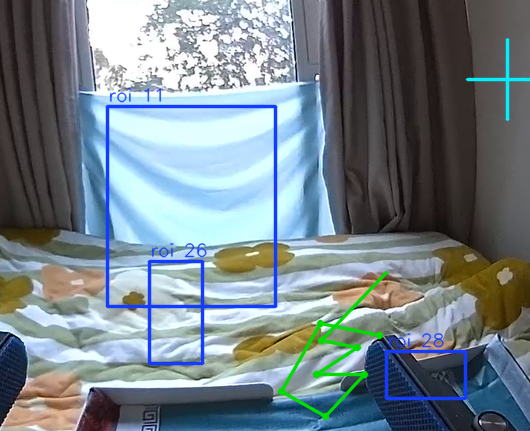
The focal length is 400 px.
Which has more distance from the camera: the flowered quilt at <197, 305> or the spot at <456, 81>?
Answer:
the spot at <456, 81>
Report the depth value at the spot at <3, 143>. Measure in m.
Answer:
1.28 m
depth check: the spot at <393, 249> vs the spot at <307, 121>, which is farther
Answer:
the spot at <307, 121>
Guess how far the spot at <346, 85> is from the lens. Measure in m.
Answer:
1.42 m
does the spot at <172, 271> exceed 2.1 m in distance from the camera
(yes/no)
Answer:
no
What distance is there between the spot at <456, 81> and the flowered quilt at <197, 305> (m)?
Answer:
1.22 m
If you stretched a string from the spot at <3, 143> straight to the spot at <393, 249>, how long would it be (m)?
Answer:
1.48 m
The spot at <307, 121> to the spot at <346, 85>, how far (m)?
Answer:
0.22 m
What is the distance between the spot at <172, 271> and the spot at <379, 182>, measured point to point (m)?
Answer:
0.81 m
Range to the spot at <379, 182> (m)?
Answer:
1.46 m
